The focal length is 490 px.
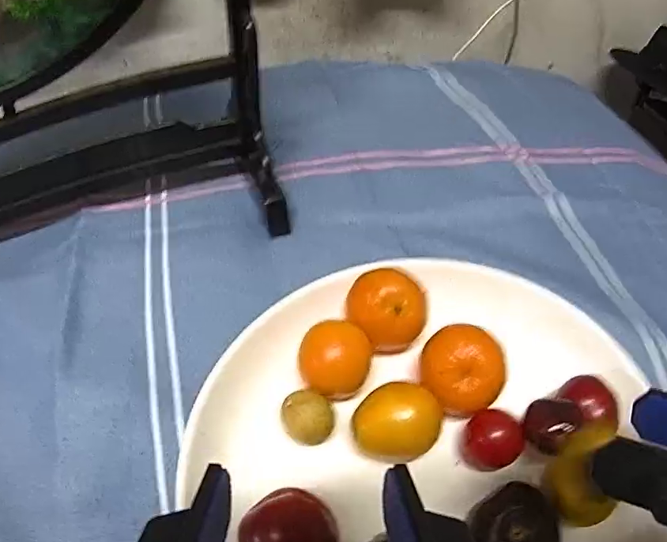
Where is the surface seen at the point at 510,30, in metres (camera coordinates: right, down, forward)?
(0.405, -0.564, 0.966)

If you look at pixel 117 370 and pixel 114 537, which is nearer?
pixel 114 537

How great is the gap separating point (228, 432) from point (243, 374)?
0.098 ft

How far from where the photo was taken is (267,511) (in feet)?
0.553

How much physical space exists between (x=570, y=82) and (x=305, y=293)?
0.540m

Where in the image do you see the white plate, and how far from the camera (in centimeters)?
[566,325], 26.2 centimeters

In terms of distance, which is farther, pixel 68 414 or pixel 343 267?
pixel 343 267

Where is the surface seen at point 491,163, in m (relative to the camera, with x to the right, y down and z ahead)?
(0.134, -0.094, 0.394)

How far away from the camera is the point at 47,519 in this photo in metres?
0.191

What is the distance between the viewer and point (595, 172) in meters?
0.400

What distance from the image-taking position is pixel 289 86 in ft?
1.593

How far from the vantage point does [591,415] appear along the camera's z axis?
0.209 metres

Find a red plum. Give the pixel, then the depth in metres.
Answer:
(287,535), 0.162 metres

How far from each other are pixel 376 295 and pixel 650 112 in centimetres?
110.5

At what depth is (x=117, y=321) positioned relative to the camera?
0.282 m

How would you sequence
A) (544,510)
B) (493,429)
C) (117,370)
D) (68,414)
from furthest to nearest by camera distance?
(117,370) > (68,414) > (493,429) > (544,510)

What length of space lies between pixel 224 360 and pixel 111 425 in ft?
0.251

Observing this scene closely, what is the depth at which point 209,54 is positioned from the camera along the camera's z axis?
3.020 feet

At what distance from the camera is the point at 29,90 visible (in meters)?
0.268
